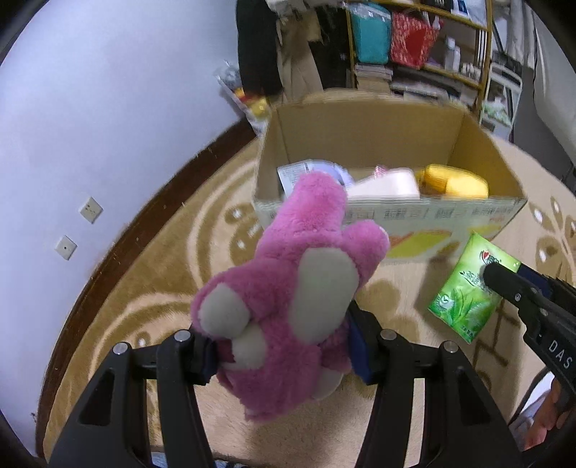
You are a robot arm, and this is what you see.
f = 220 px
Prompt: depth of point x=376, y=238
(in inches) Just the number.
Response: 4.1

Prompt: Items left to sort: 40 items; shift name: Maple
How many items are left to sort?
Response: 40 items

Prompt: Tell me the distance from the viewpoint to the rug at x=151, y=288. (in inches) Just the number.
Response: 10.7

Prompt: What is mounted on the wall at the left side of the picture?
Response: Two small electrical outlets are mounted on the wall there.

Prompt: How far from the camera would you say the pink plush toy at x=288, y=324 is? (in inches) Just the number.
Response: 3.3

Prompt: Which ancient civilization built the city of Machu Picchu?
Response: The Inca civilization built Machu Picchu in the 15th century.

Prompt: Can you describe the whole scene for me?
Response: Black robot grippers are holding a pink soft toy and a flat green item in front of an open box with a few things inside. The floor has a beige, patterned covering, and there is a pale wall on the left. Bags and dark fabric hang at the back of the room.

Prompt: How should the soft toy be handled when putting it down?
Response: Hold it with a gentle squeeze, lower it until it is supported, and then open the gripper slowly.

